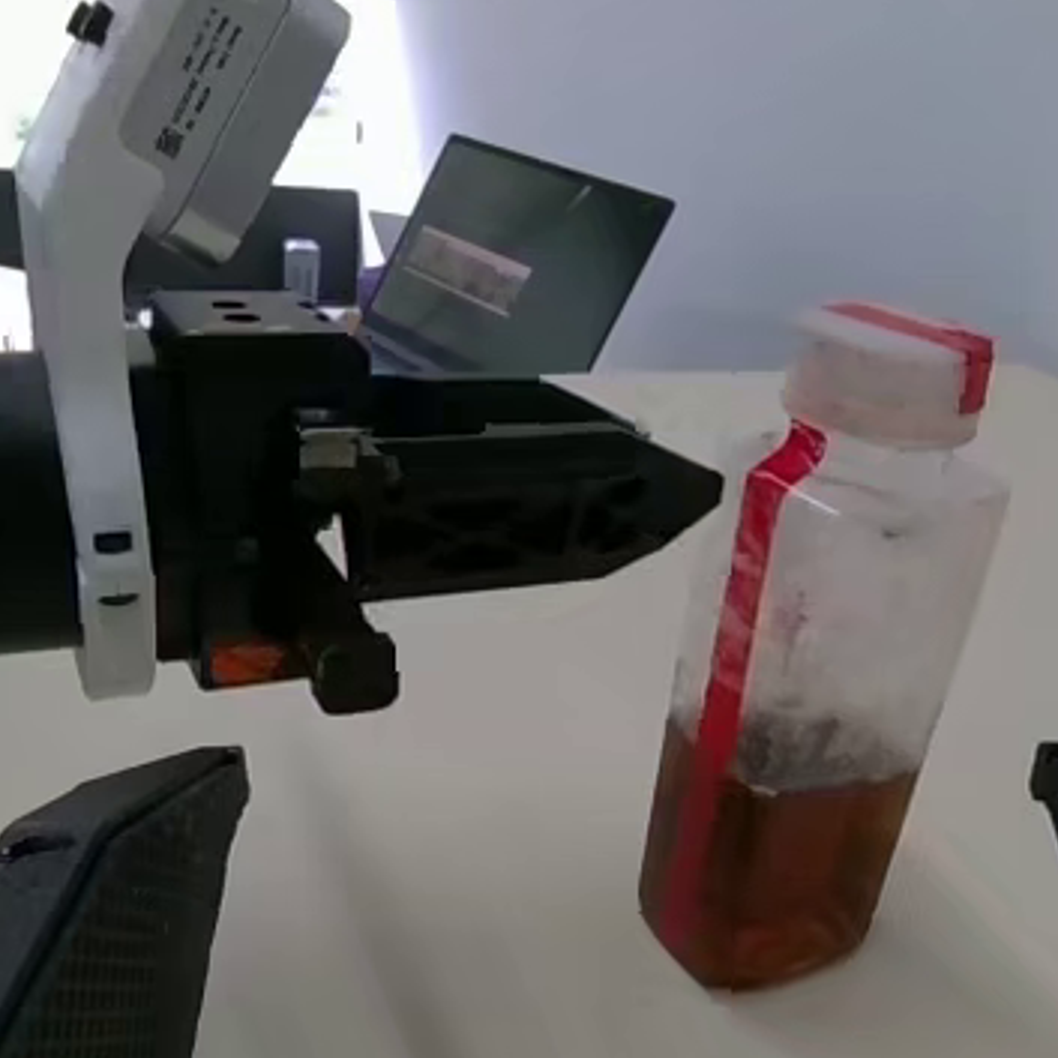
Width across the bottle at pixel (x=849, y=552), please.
Somewhere near 60 mm.
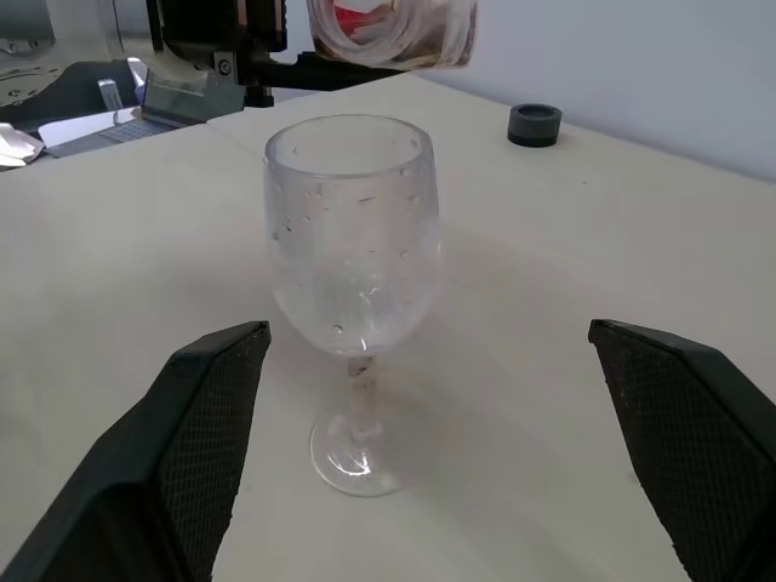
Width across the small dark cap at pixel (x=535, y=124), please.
Somewhere near 63 mm.
